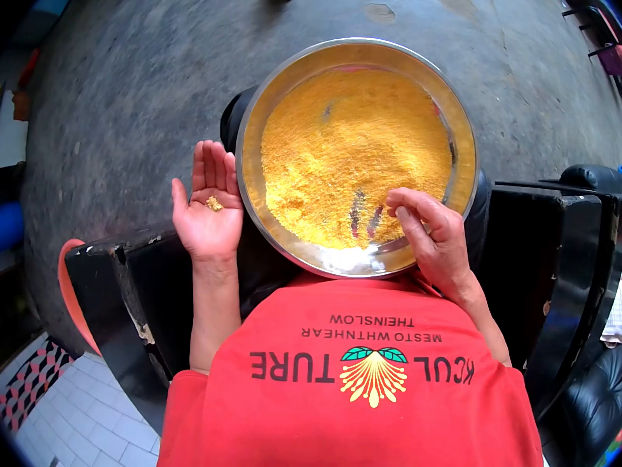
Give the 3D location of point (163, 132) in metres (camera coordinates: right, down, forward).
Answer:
(-0.570, -0.387, 0.729)

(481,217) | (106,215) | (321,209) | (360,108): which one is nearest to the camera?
(360,108)

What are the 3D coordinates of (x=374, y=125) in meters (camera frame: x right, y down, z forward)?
(0.076, -0.131, 0.261)

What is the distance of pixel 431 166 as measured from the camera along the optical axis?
272 mm

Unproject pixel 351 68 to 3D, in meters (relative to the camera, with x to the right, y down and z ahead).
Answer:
(0.047, -0.199, 0.237)

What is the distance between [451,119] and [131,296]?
1.544 feet

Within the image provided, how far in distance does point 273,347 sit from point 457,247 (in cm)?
19.5

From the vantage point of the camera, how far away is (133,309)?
24.1 cm

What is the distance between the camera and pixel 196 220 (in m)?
0.26

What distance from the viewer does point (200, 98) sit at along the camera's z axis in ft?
2.35

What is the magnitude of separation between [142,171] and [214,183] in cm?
78.2

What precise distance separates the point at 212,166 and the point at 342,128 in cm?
15.8

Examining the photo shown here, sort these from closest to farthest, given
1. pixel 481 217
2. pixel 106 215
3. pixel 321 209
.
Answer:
pixel 321 209
pixel 481 217
pixel 106 215

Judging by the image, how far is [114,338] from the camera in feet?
4.18

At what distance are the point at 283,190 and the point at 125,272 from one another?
236 millimetres

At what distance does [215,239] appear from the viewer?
10.09 inches

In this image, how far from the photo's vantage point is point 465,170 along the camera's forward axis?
25.3 centimetres

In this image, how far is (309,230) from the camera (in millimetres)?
307

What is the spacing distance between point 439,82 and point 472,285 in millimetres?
241

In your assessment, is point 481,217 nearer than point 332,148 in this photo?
No

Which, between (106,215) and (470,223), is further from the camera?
(106,215)

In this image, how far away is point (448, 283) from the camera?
0.696 ft

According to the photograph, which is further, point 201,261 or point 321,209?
point 321,209
